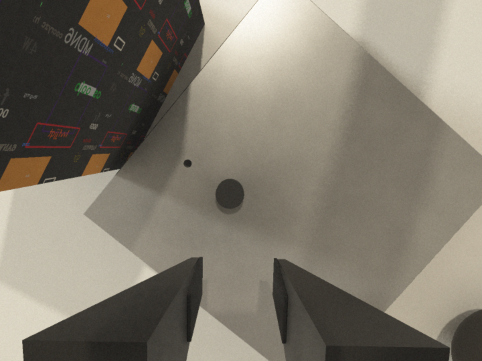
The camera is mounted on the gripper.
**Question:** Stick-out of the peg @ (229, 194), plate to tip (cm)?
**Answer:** approximately 0.9 centimetres

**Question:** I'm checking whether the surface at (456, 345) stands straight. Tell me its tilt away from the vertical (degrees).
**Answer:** approximately 14 deg

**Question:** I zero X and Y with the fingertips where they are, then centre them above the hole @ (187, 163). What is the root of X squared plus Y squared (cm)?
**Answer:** approximately 5.1 centimetres

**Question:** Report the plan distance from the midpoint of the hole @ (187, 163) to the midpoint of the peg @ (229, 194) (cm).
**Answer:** approximately 2.8 centimetres

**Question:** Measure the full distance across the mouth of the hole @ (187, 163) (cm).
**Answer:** approximately 0.5 centimetres

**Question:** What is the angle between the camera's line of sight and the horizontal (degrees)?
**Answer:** approximately 84 deg

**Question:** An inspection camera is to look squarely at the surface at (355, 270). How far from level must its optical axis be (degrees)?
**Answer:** approximately 90 deg

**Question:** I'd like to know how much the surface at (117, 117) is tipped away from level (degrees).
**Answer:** approximately 90 deg

